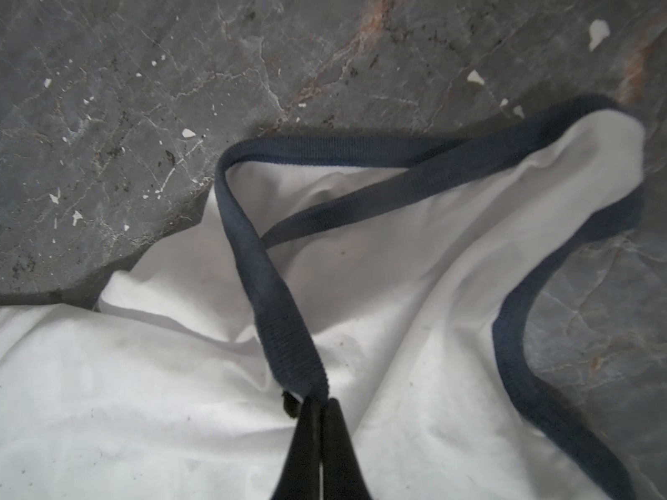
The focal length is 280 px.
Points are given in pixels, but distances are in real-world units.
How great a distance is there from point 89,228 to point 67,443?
15.3cm

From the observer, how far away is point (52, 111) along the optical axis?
19.4cm

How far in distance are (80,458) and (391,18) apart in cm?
34.3

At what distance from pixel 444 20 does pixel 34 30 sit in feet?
0.89

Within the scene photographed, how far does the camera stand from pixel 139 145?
0.592ft

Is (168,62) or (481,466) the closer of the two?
(481,466)

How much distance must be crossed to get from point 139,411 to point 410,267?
0.18 m

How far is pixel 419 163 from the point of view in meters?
0.14

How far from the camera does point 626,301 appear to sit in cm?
13.0

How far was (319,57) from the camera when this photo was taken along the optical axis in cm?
14.8

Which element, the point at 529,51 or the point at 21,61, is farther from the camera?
the point at 21,61

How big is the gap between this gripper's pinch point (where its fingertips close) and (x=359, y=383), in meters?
0.06

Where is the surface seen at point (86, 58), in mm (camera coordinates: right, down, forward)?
(-166, -121, 183)

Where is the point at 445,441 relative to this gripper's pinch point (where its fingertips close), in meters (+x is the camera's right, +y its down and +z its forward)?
(0.059, 0.037, 0.045)

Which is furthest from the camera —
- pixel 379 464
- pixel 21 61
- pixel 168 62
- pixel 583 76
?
pixel 21 61

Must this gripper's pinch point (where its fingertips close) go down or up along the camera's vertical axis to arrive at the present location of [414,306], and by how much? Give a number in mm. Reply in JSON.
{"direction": "up", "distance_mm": 24}

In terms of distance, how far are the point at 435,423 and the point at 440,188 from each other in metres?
0.11

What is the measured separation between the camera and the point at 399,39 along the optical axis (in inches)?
5.48

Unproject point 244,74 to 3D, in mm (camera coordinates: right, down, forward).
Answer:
(-51, -94, 159)

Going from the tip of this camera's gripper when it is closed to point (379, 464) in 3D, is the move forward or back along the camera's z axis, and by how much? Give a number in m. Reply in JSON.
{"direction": "forward", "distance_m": 0.053}

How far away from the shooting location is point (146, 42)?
0.17 m

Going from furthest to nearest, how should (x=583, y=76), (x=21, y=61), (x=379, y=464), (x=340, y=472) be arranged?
(x=21, y=61) > (x=379, y=464) > (x=583, y=76) > (x=340, y=472)

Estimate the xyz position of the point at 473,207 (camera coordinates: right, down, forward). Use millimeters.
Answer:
(66, -19, 134)

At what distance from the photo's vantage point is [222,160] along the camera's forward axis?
0.497 ft

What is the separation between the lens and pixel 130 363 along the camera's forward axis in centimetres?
16.8

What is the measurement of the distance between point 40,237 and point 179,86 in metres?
0.16

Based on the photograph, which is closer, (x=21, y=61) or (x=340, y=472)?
(x=340, y=472)
